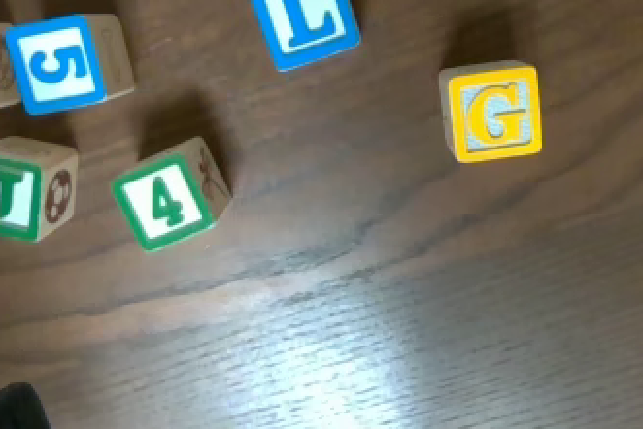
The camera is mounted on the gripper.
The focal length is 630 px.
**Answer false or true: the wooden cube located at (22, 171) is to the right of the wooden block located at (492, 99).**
false

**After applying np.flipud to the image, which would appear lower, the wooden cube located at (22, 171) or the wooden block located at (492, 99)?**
the wooden block

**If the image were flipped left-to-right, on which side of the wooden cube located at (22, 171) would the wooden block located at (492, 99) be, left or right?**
left

